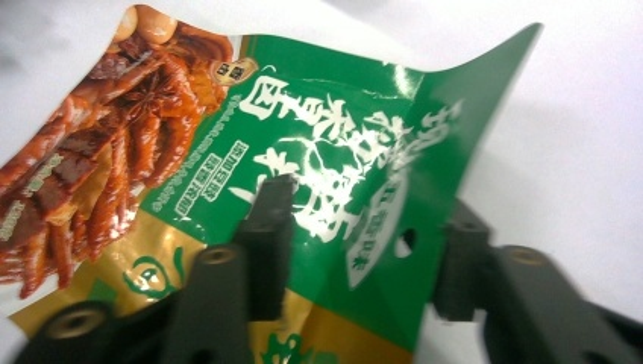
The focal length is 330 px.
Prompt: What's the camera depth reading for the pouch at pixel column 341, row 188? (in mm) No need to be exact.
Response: 124

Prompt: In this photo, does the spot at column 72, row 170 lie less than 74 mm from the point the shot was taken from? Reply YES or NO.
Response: NO

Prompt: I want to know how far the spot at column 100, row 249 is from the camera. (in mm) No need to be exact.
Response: 130

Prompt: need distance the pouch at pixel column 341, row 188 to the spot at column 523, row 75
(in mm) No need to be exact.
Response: 110

